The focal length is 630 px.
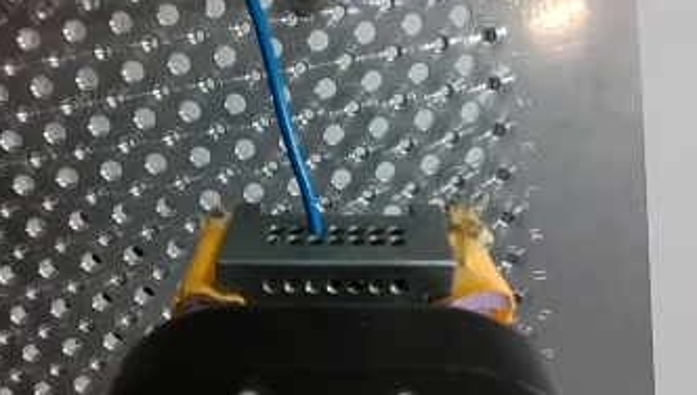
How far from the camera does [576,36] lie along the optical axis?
293 mm

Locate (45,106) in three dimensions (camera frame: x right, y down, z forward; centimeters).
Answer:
(-13.3, -4.0, 27.8)

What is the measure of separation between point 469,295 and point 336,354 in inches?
1.54

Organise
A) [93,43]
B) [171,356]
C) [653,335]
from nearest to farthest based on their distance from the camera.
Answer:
[171,356] < [93,43] < [653,335]

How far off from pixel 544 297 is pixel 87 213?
0.744 ft

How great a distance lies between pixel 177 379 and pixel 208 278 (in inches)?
1.41

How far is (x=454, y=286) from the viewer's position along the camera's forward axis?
11.1 centimetres

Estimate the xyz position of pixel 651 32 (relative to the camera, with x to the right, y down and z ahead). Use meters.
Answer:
(0.143, -0.078, 0.305)

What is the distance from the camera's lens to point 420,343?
0.082 meters

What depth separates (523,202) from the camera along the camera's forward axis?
0.311 metres

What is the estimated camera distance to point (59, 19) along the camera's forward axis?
0.885 feet

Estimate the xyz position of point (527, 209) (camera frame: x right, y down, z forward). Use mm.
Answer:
(88, 6, 311)

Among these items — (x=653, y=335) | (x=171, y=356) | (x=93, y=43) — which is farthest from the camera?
(x=653, y=335)

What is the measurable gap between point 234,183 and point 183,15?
0.249 ft

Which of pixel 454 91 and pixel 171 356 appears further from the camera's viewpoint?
pixel 454 91

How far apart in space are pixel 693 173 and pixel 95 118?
0.952 ft

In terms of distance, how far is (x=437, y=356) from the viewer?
8.0cm

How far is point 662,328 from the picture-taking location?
34.1 cm

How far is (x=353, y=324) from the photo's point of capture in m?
0.085

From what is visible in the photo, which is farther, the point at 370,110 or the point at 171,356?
the point at 370,110

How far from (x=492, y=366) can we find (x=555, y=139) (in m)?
0.245

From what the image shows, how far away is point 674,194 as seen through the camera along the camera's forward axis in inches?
12.80

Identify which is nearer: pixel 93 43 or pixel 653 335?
pixel 93 43
